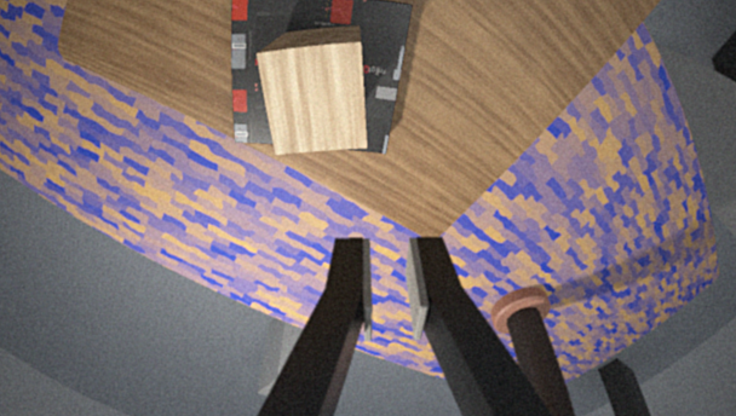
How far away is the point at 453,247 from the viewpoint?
1.278ft

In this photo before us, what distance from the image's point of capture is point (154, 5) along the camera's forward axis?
0.720 ft

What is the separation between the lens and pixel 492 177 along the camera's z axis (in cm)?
33.4

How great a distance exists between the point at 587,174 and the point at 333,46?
0.312 m

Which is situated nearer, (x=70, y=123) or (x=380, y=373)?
(x=70, y=123)

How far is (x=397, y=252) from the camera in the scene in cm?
39.2

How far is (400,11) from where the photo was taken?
0.218 metres

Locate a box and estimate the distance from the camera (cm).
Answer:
(308, 15), 21.7 cm

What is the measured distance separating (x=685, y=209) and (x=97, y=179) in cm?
77.3

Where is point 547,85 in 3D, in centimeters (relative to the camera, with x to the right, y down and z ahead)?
(16.2, -11.4, 27.5)

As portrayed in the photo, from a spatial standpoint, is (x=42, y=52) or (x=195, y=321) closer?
(x=42, y=52)

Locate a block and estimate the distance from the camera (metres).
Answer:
(315,90), 0.175 metres

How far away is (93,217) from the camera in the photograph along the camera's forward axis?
34.4 cm

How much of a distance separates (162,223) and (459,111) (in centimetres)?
33.8

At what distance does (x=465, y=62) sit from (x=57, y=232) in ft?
6.245

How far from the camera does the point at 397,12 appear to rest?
21.9 centimetres

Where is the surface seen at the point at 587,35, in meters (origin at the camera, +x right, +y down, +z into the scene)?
(0.194, -0.159, 0.243)

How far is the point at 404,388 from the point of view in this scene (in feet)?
7.080

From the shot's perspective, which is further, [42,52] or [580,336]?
[580,336]
